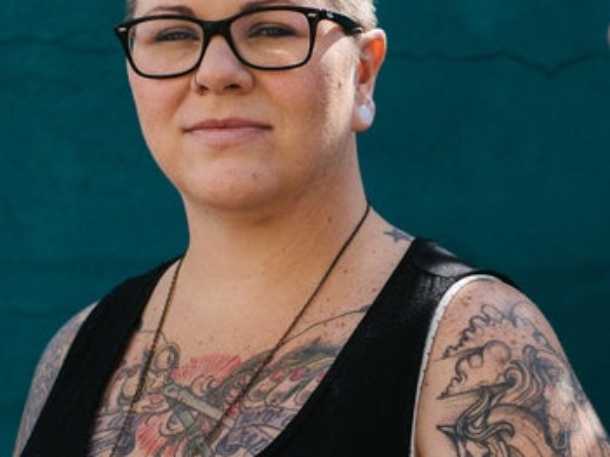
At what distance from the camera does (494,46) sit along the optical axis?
297 centimetres

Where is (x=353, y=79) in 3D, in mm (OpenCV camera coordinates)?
(79, -239, 2445)

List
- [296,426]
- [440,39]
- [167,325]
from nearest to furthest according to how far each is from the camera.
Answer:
[296,426], [167,325], [440,39]

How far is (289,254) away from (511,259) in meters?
0.69

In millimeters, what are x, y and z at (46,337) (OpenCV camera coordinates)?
(-516, 220, 3086)

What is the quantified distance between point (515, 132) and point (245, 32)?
0.78 metres

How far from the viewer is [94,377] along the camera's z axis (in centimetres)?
246

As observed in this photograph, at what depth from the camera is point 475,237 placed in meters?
2.96

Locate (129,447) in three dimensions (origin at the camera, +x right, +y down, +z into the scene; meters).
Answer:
(-0.26, 0.33, 2.30)

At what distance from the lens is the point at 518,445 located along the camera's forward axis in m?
2.03

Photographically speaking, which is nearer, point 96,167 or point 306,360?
point 306,360

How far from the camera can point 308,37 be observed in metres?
2.37

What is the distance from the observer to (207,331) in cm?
244

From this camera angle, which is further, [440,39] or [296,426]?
[440,39]

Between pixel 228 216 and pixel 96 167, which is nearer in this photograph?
pixel 228 216

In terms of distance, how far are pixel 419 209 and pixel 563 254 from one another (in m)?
0.30

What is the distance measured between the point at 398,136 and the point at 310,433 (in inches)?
40.1

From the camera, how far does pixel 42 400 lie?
2.58 metres

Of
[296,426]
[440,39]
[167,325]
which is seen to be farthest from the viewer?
[440,39]

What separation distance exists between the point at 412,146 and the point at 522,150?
21 cm

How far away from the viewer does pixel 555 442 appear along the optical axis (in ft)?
6.76

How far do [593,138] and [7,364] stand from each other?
1.25 metres

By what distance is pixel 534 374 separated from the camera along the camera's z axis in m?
2.09
